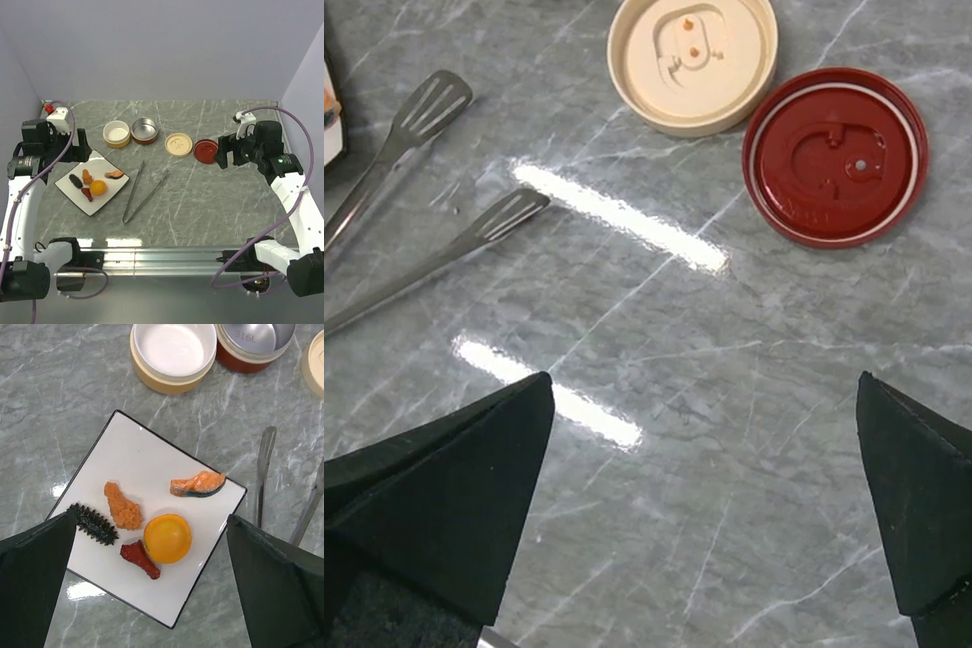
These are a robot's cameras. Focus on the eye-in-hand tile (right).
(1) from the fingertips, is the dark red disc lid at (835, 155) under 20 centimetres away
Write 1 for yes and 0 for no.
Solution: 0
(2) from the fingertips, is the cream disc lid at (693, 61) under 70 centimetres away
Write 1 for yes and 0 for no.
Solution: 1
